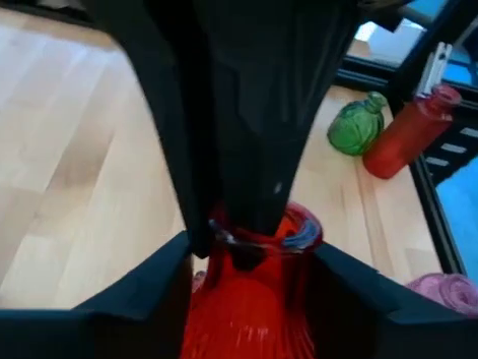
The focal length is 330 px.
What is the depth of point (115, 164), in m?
0.384
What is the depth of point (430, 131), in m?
0.392
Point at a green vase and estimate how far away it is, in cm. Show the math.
Position in the image: (355, 128)
Edge pixels: (342, 109), (377, 135)
Size in the image = √((377 - 342)² + (135 - 109)²) = 44 px
Real size ≈ 5.9 cm
Depth = focal length · real size / size in the image = 330 · 5.9 / 44 = 44.3 cm
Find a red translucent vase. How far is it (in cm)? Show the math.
Position in the image: (423, 120)
Edge pixels: (397, 115), (426, 146)
Size in the image = √((426 - 397)² + (146 - 115)²) = 42 px
Real size ≈ 5.3 cm
Depth = focal length · real size / size in the image = 330 · 5.3 / 42 = 41.6 cm
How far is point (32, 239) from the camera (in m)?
0.318
